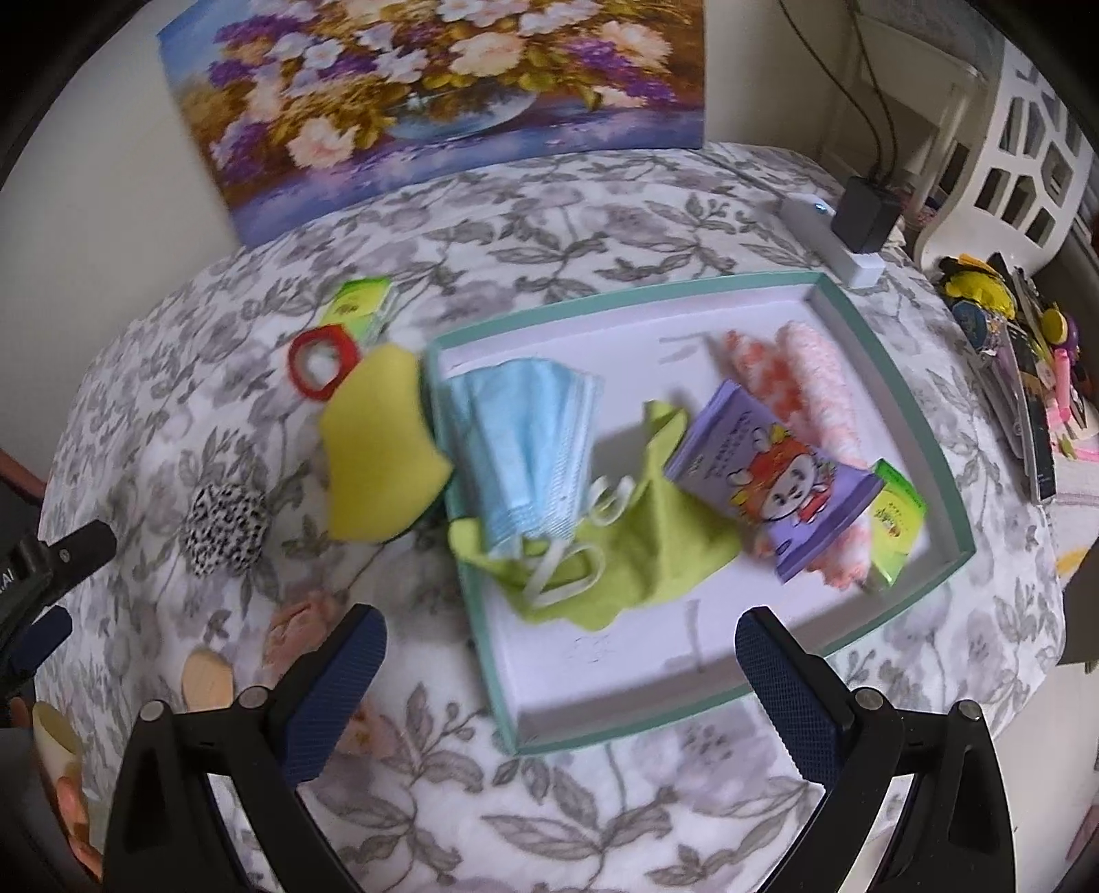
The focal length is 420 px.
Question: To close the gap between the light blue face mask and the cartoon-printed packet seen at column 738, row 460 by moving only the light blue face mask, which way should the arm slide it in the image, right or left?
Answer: right

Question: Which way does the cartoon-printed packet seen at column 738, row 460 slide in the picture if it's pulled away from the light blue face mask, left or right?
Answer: right

